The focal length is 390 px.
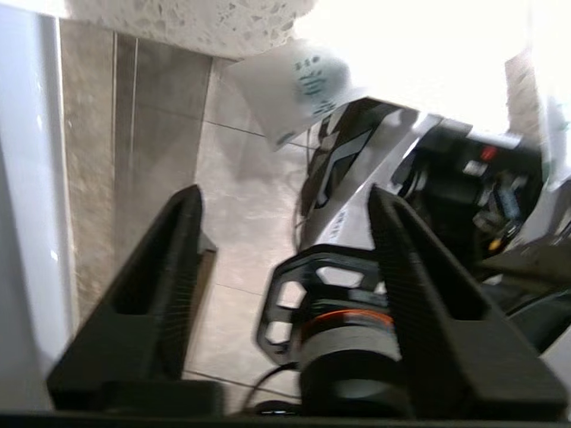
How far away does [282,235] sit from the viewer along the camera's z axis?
130.2cm

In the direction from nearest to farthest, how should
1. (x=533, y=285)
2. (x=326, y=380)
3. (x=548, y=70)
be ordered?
(x=548, y=70) < (x=326, y=380) < (x=533, y=285)

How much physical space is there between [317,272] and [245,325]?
4.337 ft

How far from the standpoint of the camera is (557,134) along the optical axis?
13.9cm

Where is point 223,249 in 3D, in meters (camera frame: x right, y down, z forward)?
(-0.215, 0.124, 1.336)

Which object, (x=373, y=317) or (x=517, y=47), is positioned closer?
(x=517, y=47)

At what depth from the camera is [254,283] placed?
1430 mm

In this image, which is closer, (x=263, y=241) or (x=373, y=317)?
(x=373, y=317)

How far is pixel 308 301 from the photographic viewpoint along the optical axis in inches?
12.24

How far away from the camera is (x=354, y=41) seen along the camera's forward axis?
0.474ft

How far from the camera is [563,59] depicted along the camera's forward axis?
13.4cm

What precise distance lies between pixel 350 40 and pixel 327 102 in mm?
23

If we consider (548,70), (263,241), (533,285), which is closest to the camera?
(548,70)

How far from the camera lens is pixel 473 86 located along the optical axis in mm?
154

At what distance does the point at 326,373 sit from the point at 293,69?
0.667 ft

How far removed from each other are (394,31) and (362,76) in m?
0.02

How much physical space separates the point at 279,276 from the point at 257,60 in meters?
0.20

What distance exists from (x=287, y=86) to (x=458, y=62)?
2.51 inches

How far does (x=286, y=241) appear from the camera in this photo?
4.308 ft

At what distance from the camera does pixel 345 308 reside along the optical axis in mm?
294

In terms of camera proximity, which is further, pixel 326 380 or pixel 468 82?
pixel 326 380

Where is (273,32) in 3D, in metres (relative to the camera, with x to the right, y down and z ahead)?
(-0.005, -0.070, 0.149)

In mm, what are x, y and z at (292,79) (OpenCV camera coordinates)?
(2, -50, 145)
